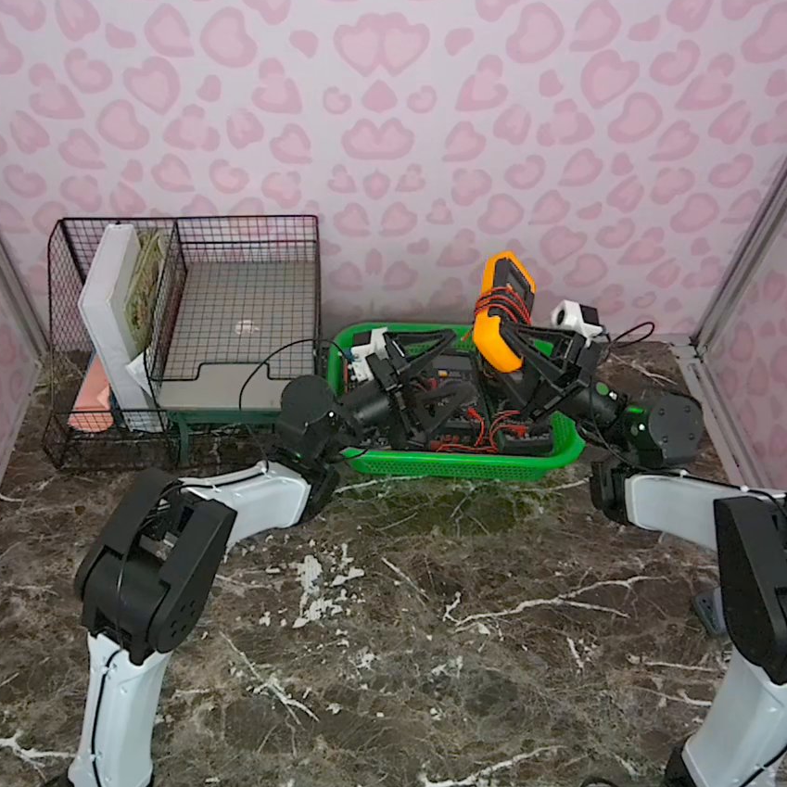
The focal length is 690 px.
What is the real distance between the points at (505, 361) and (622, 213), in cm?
47.8
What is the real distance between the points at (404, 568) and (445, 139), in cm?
60.8
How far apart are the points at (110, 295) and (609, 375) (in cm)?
81.8
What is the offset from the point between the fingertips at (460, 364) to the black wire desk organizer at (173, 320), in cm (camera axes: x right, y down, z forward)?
-39.4, -8.0, 23.2
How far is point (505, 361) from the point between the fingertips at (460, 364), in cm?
7.4
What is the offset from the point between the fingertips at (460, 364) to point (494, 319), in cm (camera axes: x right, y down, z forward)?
2.5, -4.5, -7.0
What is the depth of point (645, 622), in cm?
90.9
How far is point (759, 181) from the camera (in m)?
1.033
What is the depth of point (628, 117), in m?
0.961
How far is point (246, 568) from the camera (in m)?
0.962
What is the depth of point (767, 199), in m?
1.043
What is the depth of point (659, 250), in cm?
112.8
